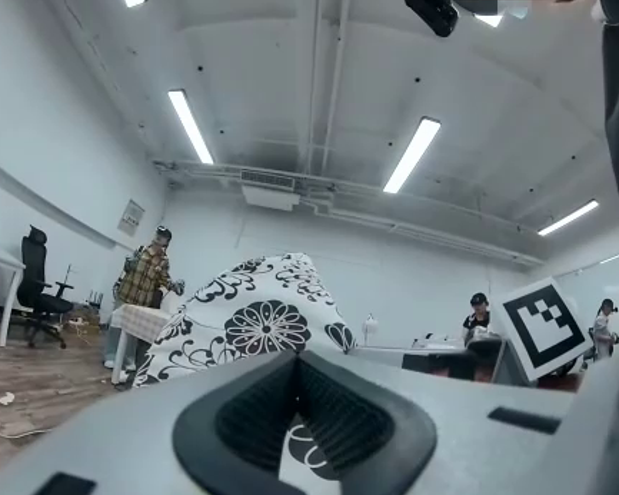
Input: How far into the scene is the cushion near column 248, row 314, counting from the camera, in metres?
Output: 0.256 metres
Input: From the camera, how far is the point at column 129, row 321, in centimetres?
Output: 143.4 centimetres
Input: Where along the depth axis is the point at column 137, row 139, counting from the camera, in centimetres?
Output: 273.4 centimetres
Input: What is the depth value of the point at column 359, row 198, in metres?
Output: 4.031 metres
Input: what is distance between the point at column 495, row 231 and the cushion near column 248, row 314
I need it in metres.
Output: 5.756 metres
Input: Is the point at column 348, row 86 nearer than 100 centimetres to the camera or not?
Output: No
